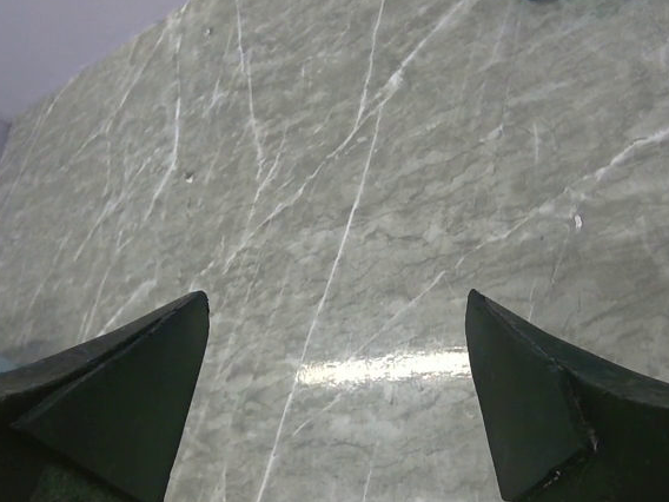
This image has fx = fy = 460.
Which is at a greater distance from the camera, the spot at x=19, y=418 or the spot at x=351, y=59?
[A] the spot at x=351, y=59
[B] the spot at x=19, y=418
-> [A]
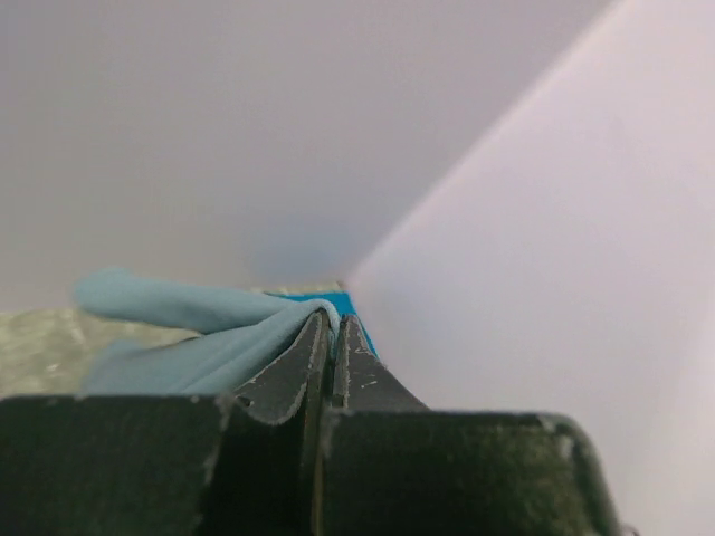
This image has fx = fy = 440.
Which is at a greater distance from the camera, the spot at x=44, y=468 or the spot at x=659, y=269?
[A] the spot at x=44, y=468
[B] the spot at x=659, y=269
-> [B]
